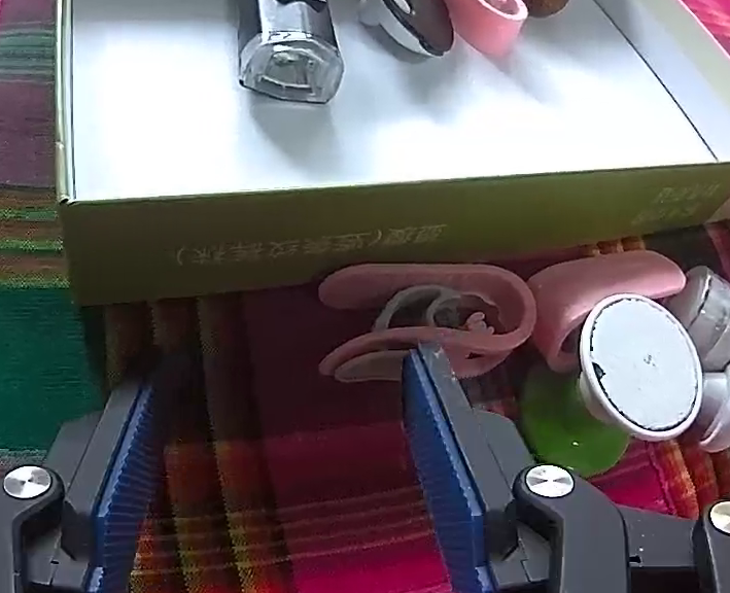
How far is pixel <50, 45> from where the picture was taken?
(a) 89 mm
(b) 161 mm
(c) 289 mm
b

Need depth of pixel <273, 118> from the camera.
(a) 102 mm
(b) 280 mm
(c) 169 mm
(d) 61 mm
c

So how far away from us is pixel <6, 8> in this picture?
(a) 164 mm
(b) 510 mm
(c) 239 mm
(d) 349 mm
a

